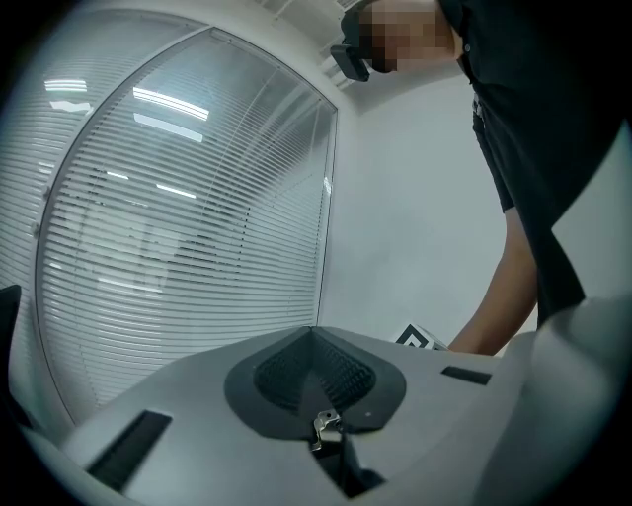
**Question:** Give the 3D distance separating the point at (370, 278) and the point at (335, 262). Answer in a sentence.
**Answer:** The Euclidean distance from the point at (370, 278) to the point at (335, 262) measures 7.7 inches.

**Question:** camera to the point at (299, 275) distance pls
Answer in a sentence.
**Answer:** From where the picture was taken, the point at (299, 275) is about 25.2 inches away.

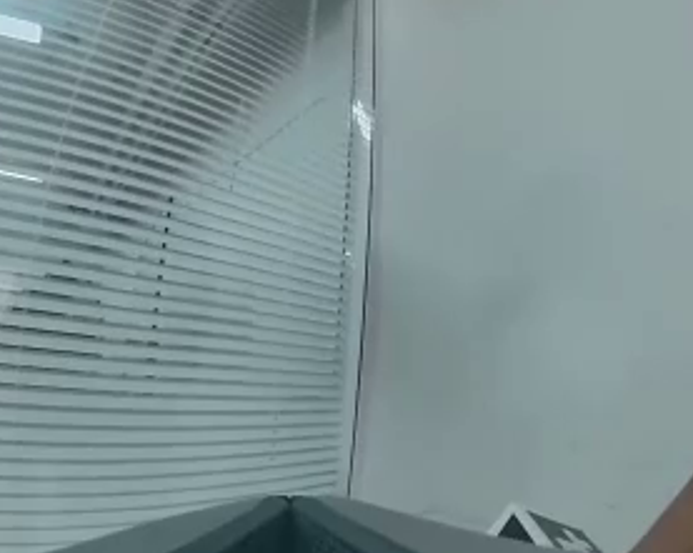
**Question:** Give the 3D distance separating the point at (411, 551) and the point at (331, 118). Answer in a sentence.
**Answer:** The Euclidean distance from the point at (411, 551) to the point at (331, 118) measures 28.8 inches.

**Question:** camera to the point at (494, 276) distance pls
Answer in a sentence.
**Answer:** From where the picture was taken, the point at (494, 276) is about 26.4 inches away.

